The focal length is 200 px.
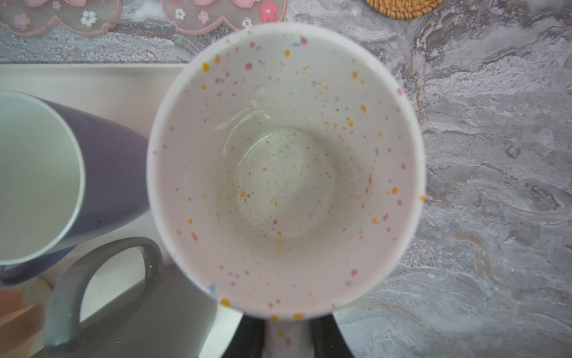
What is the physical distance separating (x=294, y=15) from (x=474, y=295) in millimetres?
314

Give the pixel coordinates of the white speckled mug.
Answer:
(288, 161)

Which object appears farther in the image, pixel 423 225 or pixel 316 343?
pixel 423 225

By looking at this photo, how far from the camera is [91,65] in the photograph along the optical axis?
18.1 centimetres

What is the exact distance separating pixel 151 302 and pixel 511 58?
376 millimetres

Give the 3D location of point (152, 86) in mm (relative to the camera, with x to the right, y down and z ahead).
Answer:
(-129, -78, 192)

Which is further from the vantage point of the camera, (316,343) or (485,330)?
(485,330)

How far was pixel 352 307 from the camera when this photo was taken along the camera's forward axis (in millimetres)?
199

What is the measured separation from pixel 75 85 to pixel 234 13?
165 millimetres

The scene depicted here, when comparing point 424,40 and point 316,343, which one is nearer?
point 316,343

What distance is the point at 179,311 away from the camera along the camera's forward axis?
5.81 inches

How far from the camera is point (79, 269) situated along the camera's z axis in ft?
0.341

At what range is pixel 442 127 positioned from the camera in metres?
0.199

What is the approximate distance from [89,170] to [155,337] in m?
0.100

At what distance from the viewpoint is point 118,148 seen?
0.458 ft

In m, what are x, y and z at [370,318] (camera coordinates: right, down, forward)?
(0.082, 0.133, 0.199)

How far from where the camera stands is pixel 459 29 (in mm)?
198

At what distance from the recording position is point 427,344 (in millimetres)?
200
